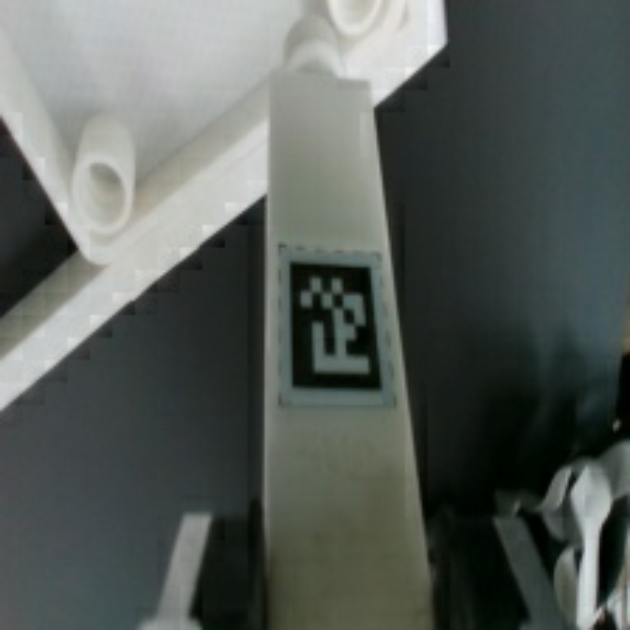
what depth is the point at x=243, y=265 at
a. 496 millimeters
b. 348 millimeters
b
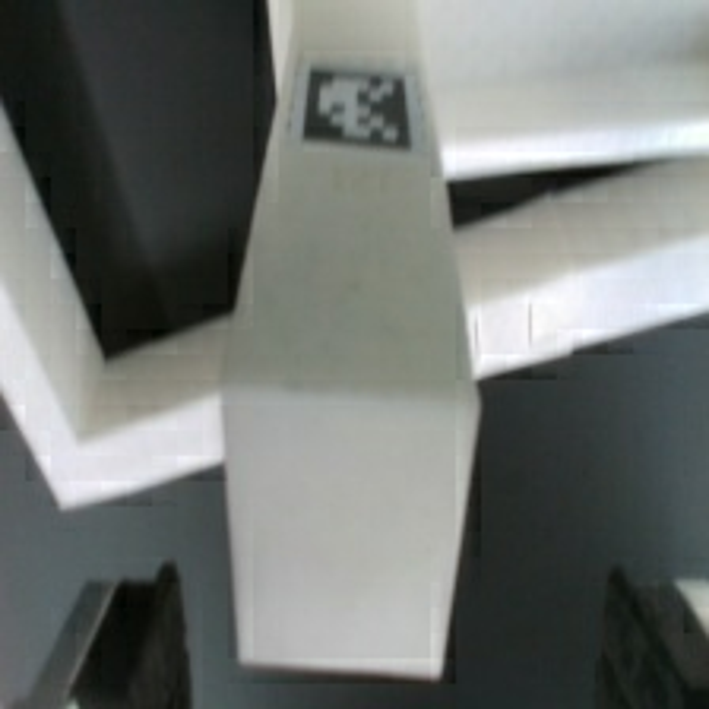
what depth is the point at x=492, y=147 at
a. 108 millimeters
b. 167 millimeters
b
